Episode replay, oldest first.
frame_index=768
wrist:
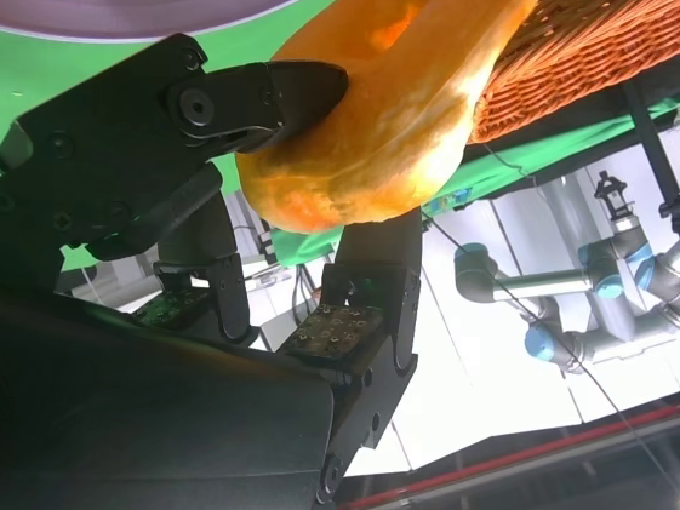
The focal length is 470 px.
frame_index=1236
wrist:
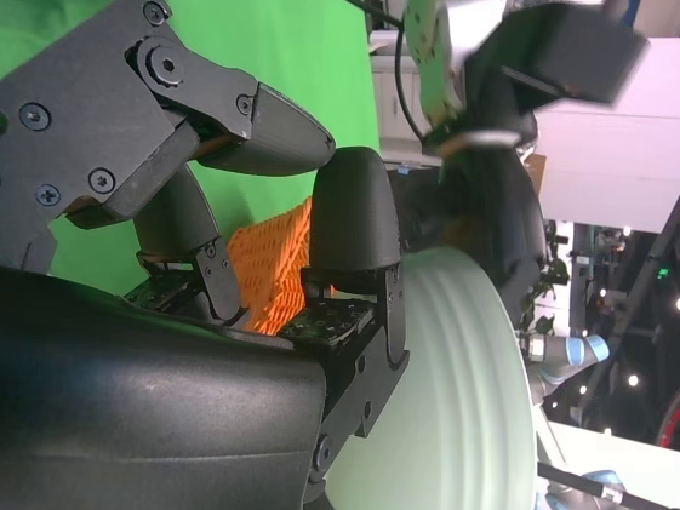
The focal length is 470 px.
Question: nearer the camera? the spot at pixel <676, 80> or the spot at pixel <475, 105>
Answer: the spot at pixel <475, 105>

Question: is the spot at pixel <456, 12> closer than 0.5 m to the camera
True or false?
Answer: true

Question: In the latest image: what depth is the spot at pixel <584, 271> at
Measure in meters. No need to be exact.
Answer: 6.0 m

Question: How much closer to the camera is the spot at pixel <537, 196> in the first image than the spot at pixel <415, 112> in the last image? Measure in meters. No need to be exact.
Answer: 0.5 m

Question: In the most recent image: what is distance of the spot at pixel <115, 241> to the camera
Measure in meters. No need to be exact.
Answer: 0.3 m

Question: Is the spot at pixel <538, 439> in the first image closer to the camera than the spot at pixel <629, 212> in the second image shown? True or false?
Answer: false

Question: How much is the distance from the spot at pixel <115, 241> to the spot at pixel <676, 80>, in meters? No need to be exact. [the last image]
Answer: 2.6 m

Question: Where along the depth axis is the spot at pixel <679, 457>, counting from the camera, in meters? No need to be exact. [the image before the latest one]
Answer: 3.3 m

